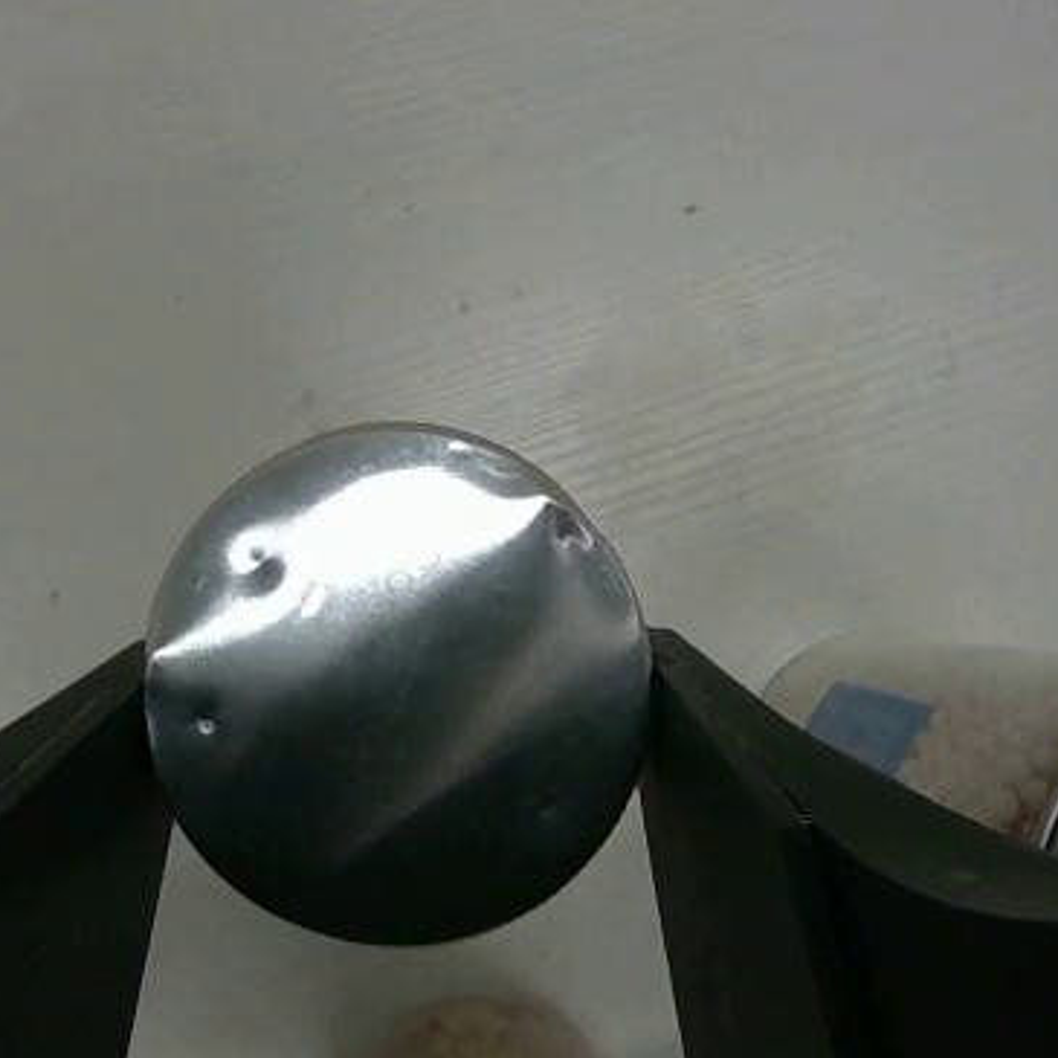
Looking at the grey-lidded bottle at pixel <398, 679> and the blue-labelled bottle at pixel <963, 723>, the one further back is the blue-labelled bottle.
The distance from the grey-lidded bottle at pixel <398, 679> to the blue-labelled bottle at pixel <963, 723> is 3.8 inches.
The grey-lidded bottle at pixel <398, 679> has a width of 2.1 inches.
